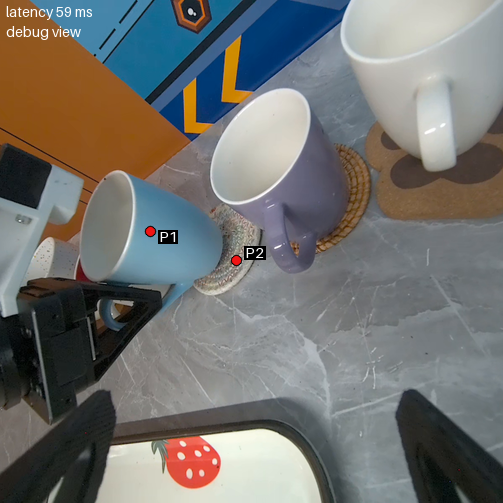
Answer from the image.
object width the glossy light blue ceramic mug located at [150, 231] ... 7.5 centimetres
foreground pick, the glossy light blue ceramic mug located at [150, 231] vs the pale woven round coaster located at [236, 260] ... The glossy light blue ceramic mug
